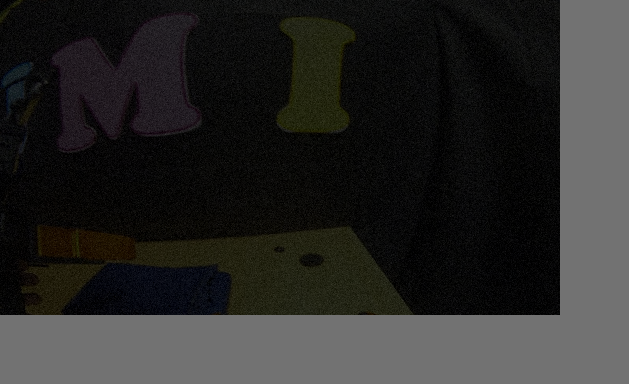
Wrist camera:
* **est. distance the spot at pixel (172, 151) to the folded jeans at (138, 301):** 341 mm
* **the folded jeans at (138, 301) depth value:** 326 mm
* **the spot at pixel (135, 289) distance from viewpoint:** 360 mm
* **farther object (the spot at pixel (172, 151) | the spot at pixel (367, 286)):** the spot at pixel (172, 151)
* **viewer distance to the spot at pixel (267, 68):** 481 mm
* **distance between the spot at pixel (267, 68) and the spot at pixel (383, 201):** 463 mm
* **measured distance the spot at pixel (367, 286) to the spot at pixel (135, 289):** 450 mm
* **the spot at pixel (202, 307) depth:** 320 mm
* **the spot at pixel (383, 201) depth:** 615 mm
